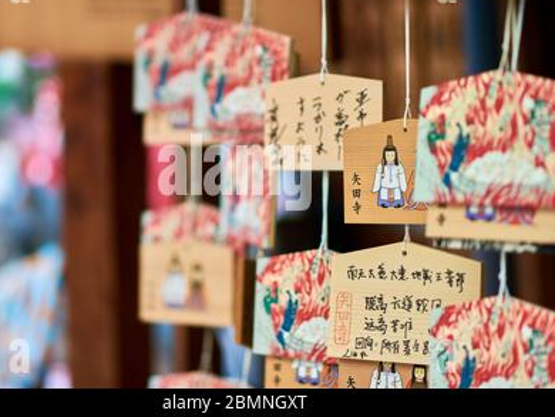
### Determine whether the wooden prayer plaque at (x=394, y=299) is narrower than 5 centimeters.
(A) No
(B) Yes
A

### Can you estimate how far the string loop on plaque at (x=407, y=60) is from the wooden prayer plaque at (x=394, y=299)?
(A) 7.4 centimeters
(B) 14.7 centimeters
B

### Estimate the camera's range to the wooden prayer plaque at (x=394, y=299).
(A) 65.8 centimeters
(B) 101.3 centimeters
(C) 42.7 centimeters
B

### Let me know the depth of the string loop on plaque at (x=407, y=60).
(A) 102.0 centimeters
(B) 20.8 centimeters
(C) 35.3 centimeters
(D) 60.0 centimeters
A

